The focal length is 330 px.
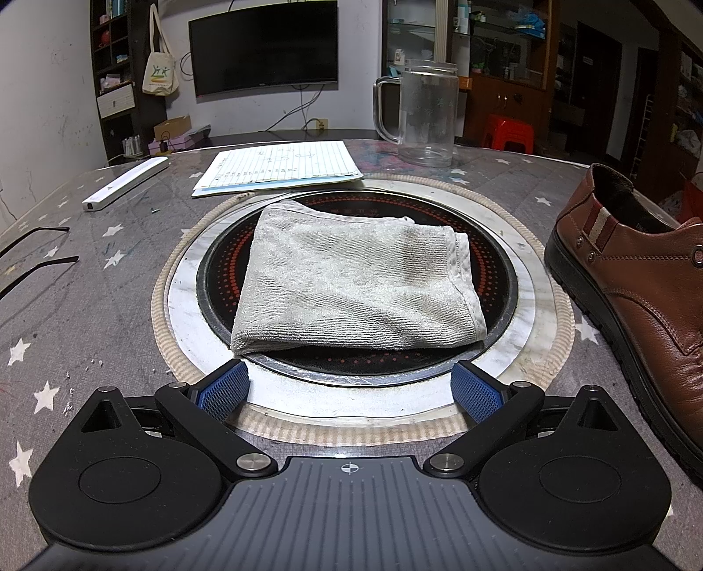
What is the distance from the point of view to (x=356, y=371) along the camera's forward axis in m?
0.156

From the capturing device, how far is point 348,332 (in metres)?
0.164

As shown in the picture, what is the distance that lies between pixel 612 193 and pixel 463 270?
145 millimetres

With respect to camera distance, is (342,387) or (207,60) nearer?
(342,387)

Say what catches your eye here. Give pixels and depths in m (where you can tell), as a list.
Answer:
- wall-mounted dark screen (263, 47): 1.705 m
- clear glass mug (425, 115)
- folded grey-white towel (354, 286): 0.193 m
- lined paper sheet (282, 167): 0.375 m
- round black inset hob (495, 281): 0.214 m

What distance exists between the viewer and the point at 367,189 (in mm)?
332

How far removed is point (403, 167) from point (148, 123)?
7.622 ft

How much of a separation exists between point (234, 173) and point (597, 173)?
37.2cm

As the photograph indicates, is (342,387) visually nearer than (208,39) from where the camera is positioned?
Yes

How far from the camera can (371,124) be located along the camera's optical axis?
6.857 feet

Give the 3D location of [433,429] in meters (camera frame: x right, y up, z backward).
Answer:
(0.036, -0.060, -0.128)

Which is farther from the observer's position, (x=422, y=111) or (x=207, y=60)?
(x=207, y=60)

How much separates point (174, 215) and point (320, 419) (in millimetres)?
258

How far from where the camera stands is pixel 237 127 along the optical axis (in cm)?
210.0

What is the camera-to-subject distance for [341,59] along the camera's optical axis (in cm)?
180.8

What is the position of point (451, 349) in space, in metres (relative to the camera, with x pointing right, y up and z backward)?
(0.054, -0.033, -0.166)

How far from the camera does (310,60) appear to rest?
1.797 metres

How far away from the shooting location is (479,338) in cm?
16.3
